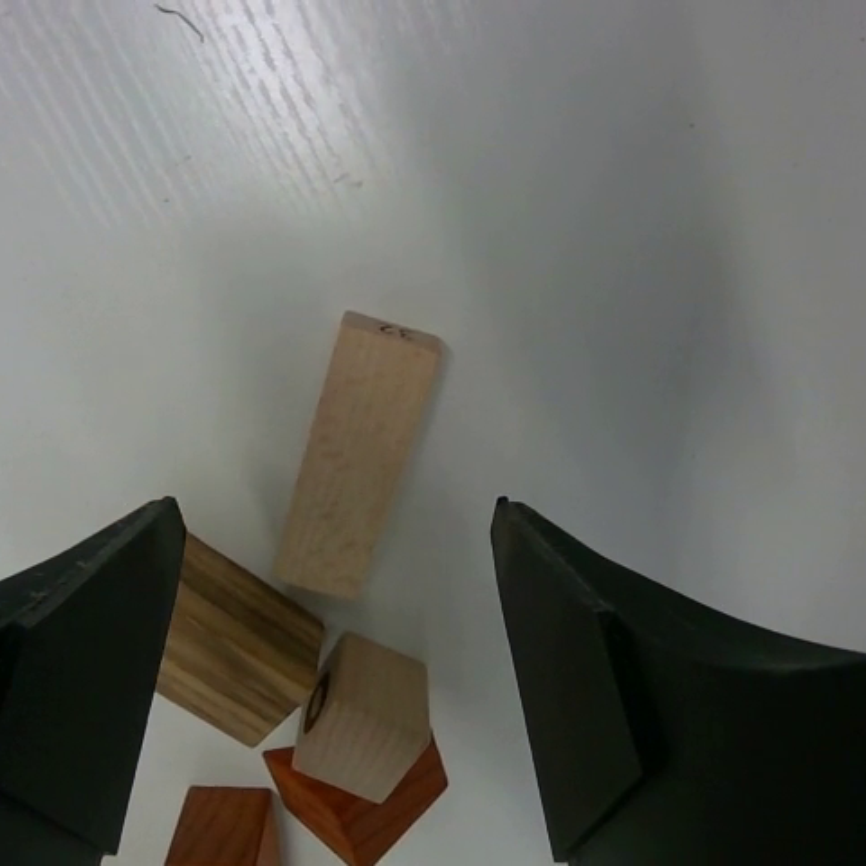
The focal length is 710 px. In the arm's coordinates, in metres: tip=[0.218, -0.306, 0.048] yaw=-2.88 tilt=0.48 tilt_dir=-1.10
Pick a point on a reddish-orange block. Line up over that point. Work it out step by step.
Reddish-orange block: at (356, 829)
Spot straight below the gripper: (351, 458)
Gap right in the image ~ 0.002 m
Gap up in the image ~ -0.121 m
Image right, in the arm's axes = (cos(yaw), sin(yaw)) = (cos(-2.88), sin(-2.88)) = (-0.966, -0.259)
Image up, in the arm's axes = (-sin(yaw), cos(yaw)) = (0.259, -0.966)
Move = gap right * image right + gap up * image up = 0.002 * (-0.966, -0.259) + (-0.121) * (0.259, -0.966) = (-0.033, 0.116) m
Goal = tip + move = (0.218, -0.306) + (-0.033, 0.116) = (0.185, -0.190) m
Length of the move = sqrt((-0.033)**2 + 0.116**2) = 0.121 m
Lined up to begin with (within 0.02 m)? 0.121 >= 0.02, so no
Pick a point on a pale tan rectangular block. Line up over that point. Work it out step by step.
Pale tan rectangular block: at (385, 365)
Spot straight below the gripper: (351, 458)
Gap right in the image ~ 0.009 m
Gap up in the image ~ 0.025 m
Image right, in the arm's axes = (cos(yaw), sin(yaw)) = (cos(-2.88), sin(-2.88)) = (-0.966, -0.259)
Image up, in the arm's axes = (-sin(yaw), cos(yaw)) = (0.259, -0.966)
Move = gap right * image right + gap up * image up = 0.009 * (-0.966, -0.259) + 0.025 * (0.259, -0.966) = (-0.002, -0.026) m
Goal = tip + move = (0.218, -0.306) + (-0.002, -0.026) = (0.216, -0.332) m
Length of the move = sqrt((-0.002)**2 + (-0.026)**2) = 0.026 m
Lined up to begin with (within 0.02 m)? 0.026 >= 0.02, so no
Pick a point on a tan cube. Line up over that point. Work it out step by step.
Tan cube: at (365, 729)
Spot straight below the gripper: (351, 458)
Gap right in the image ~ 0.005 m
Gap up in the image ~ -0.075 m
Image right, in the arm's axes = (cos(yaw), sin(yaw)) = (cos(-2.88), sin(-2.88)) = (-0.966, -0.259)
Image up, in the arm's axes = (-sin(yaw), cos(yaw)) = (0.259, -0.966)
Move = gap right * image right + gap up * image up = 0.005 * (-0.966, -0.259) + (-0.075) * (0.259, -0.966) = (-0.024, 0.071) m
Goal = tip + move = (0.218, -0.306) + (-0.024, 0.071) = (0.194, -0.235) m
Length of the move = sqrt((-0.024)**2 + 0.071**2) = 0.075 m
Lined up to begin with (within 0.02 m)? 0.075 >= 0.02, so no
